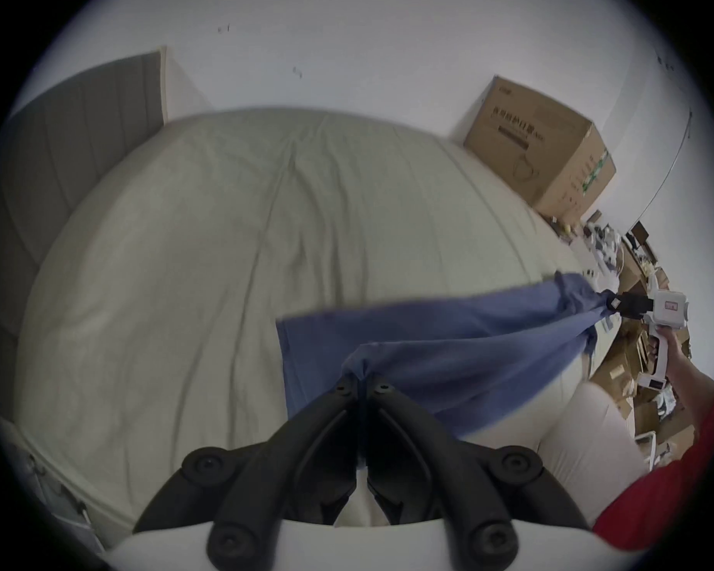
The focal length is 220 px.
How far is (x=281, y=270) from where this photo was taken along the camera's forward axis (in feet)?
0.73

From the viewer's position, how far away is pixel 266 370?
0.535 feet

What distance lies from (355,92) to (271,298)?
1.00 meters

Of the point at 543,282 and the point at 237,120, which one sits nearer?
the point at 543,282

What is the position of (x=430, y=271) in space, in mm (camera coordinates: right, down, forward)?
(96, -18, 276)

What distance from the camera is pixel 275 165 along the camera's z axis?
0.35 m

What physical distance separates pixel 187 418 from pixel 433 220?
0.42 meters

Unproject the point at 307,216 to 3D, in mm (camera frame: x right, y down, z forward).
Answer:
(-67, -93, 281)

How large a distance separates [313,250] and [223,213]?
14.4 cm

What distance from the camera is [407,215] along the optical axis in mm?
340

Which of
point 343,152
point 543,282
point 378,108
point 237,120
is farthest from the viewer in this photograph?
point 378,108

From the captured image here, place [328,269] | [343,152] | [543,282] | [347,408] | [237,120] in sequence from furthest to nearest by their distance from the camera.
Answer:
[237,120] > [343,152] > [543,282] > [328,269] > [347,408]

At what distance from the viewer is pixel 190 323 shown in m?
0.17

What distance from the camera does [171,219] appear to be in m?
0.23

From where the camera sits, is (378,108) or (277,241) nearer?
(277,241)

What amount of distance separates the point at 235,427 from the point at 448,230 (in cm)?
39.1

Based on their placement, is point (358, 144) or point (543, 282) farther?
point (358, 144)

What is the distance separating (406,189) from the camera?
39.5 cm

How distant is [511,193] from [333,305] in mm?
873

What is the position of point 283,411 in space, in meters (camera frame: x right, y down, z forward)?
(-0.058, 0.099, 0.147)

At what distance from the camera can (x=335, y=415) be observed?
0.07 meters

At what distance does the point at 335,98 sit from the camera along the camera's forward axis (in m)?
0.73

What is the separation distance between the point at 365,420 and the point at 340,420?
0.064 feet
